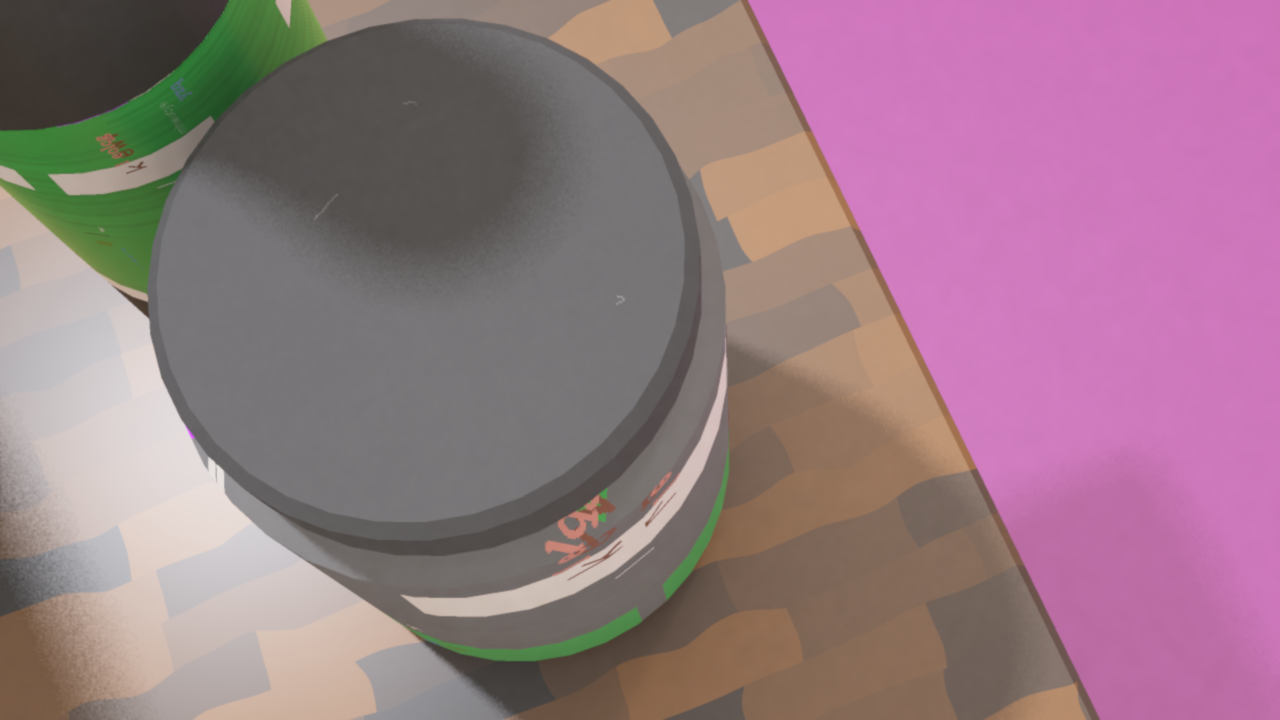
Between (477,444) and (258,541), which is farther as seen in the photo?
(258,541)

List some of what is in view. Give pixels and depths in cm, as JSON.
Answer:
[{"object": "jar", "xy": [453, 333], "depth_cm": 20.6}]

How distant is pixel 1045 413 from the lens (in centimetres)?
106.5

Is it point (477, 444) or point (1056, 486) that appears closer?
point (477, 444)

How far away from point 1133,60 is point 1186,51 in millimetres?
39

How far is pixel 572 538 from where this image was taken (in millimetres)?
216

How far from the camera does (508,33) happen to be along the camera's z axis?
21.9 cm

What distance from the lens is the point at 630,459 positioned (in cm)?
21.0

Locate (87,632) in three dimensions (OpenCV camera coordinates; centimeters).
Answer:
(-11.1, 5.5, 31.2)

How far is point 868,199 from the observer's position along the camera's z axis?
112.0 cm

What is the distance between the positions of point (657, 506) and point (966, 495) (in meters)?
0.102

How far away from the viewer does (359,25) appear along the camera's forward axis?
0.350 metres

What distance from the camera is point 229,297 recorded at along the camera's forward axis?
0.209 metres

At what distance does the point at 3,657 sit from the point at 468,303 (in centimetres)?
16.3

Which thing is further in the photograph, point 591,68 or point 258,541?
point 258,541

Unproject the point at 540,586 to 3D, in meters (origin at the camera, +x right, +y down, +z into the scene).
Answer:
(-0.015, 0.033, 0.228)

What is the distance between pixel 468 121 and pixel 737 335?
0.392 ft

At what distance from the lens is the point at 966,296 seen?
1093mm
